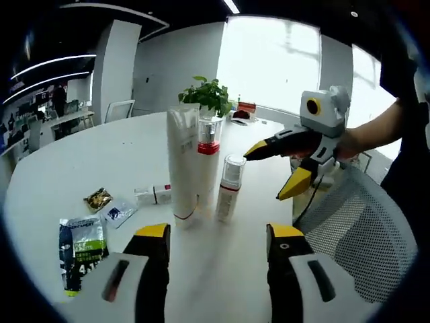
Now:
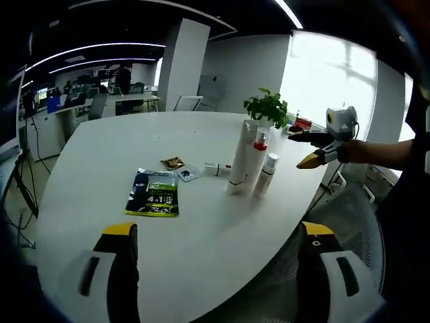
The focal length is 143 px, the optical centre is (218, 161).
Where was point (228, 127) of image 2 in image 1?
[162, 129]
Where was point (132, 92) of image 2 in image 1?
[68, 112]
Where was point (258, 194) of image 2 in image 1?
[223, 219]
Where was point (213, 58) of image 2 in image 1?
[145, 59]
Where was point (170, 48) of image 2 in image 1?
[100, 56]
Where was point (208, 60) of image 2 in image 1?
[140, 61]
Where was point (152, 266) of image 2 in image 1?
out of view
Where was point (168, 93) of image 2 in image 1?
[101, 105]
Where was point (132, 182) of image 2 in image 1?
[58, 245]
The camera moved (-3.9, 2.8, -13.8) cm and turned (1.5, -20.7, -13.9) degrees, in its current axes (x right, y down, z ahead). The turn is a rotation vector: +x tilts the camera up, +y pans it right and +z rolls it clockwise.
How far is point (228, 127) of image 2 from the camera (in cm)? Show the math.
Match in image 1: (162, 129)
Lens distortion: small
Corrected for the turn = (162, 129) rotated by (-1.5, 20.7, 13.9) degrees = (224, 129)
Shift in x = 224 - 228 = -4 px, too small to triangulate
Estimated depth: about 95.3 cm
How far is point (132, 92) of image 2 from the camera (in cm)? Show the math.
Match in image 1: (68, 112)
Lens distortion: too large to triangulate
Estimated depth: about 293.8 cm
